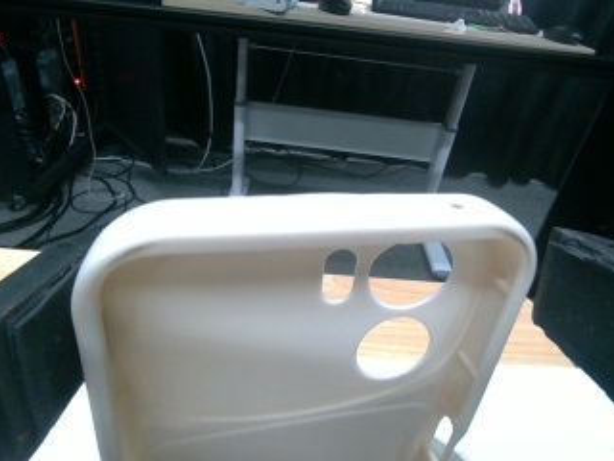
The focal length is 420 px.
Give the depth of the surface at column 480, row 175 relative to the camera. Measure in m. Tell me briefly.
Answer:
Maybe 2.09 m.
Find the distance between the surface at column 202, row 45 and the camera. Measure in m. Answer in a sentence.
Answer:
The depth is 1.54 m.
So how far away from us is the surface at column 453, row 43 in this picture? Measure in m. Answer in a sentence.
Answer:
It's about 0.85 m away.
